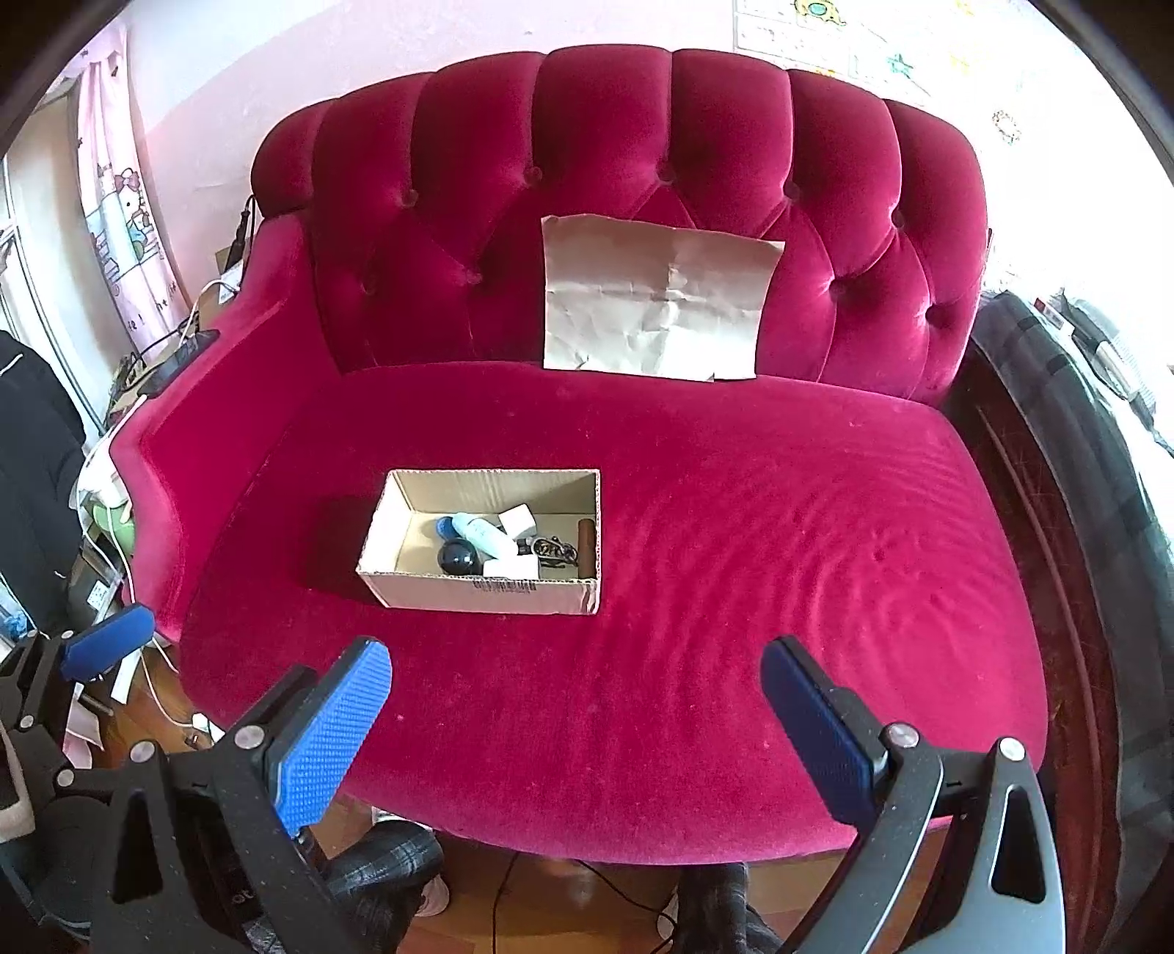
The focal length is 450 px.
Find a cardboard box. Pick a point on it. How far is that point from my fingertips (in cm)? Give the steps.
Where the fingertips would meet: pixel (585, 637), depth ≈ 12.9 cm
Cardboard box: pixel (413, 538), depth ≈ 45.7 cm
Ahead = object depth − fingertip depth = 45.7 − 12.9 = 32.8 cm
Right of the fingertips ≈ -18.0 cm
Down from the fingertips ≈ -1.0 cm
Total distance = √(ahead² + right² + down²) = √(32.8² + (-18.0)² + (-1.0)²) = 37.4 cm
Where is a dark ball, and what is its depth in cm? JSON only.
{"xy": [458, 558], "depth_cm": 40.8}
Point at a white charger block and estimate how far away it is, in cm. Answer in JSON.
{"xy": [515, 521], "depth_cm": 43.9}
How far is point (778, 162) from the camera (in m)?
0.44
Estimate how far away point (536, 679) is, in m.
0.38
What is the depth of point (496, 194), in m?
0.51
